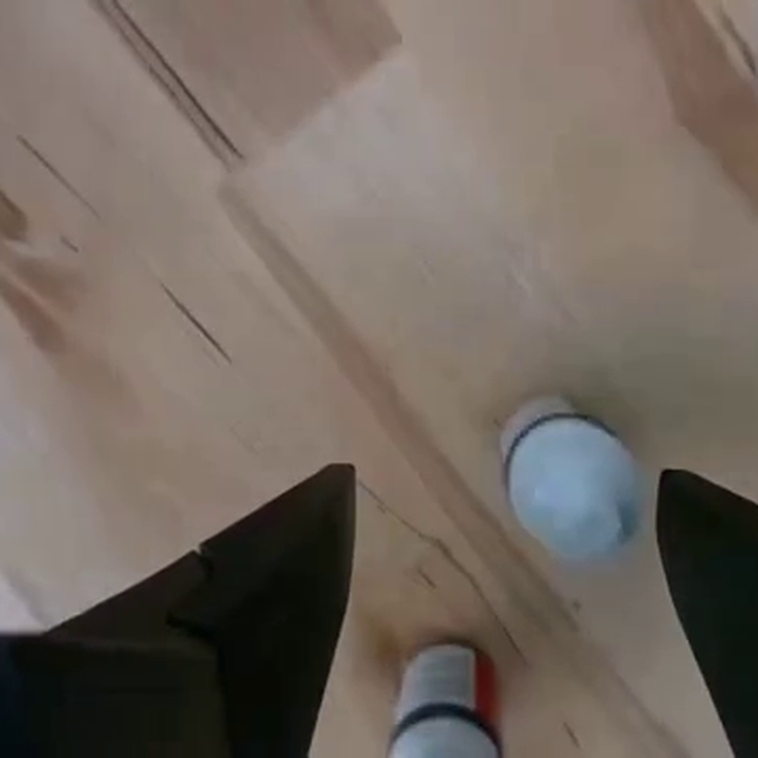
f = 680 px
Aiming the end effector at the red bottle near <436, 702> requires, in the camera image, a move down.
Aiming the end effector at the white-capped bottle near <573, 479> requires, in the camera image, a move up.
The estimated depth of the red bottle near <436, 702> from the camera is one hundred eleven millimetres.
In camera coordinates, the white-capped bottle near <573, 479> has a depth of eighty-one millimetres.
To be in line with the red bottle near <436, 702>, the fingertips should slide fourteen millimetres left.
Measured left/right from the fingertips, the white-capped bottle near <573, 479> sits four millimetres right.
